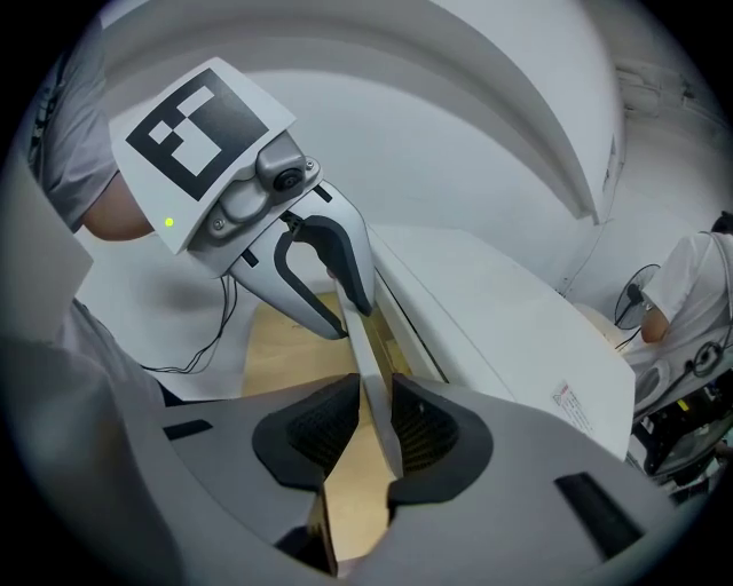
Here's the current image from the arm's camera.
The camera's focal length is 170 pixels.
| the handle at 364,343 depth value | 13.0 cm |
| Euclidean the handle at 364,343–the spot at 526,264 | 138.3 cm |
| range to the spot at 298,314 | 11.8 cm |
| depth at the spot at 218,223 | 7.3 cm |
| distance camera to the spot at 345,161 | 34.9 cm |
| the spot at 269,357 depth value | 35.4 cm |
